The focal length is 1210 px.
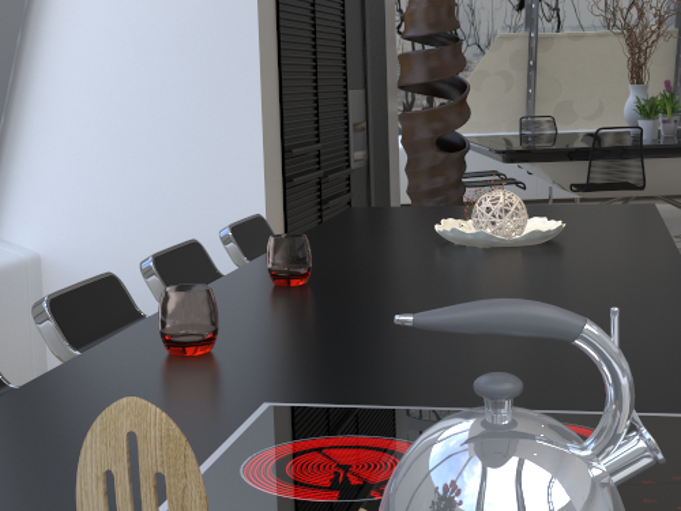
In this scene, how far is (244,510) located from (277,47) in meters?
3.82

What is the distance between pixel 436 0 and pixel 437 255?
5146 mm

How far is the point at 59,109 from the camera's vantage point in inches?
191

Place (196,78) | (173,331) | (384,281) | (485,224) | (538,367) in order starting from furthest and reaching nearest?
(196,78) > (485,224) > (384,281) > (173,331) > (538,367)

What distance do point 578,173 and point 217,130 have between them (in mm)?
5223

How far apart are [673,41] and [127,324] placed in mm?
10684

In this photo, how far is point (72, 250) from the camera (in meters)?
4.91

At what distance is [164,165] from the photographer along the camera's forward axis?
4771 millimetres

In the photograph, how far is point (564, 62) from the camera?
12.5 meters

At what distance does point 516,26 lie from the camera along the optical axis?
12.4 m

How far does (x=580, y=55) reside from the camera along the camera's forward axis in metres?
12.5

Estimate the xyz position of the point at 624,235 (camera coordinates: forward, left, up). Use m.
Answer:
(3.20, -0.74, 0.05)

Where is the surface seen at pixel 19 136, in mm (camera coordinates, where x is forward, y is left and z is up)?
(4897, 1315, 486)

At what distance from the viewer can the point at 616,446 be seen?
1.05m

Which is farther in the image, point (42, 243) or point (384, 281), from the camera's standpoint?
point (42, 243)

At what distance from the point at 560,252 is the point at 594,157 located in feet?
20.8

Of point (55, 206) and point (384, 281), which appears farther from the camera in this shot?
point (55, 206)

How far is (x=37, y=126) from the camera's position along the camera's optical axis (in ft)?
16.0

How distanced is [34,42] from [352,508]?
13.1 ft

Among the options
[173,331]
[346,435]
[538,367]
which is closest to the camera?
[346,435]

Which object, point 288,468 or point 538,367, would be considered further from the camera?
point 538,367

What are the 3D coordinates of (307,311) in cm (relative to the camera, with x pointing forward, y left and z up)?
(226, 6, -10)

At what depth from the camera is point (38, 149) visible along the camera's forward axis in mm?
4887
